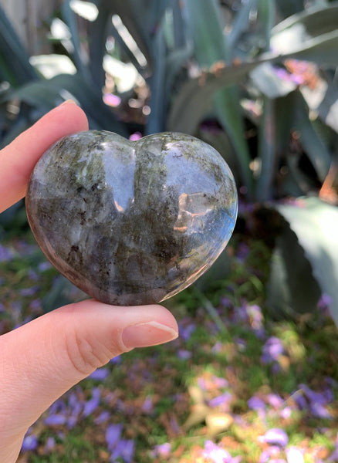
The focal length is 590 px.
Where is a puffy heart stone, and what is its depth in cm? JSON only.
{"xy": [131, 212], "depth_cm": 16.4}
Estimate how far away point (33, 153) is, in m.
0.185
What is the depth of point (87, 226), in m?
0.165
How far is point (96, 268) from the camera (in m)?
0.167
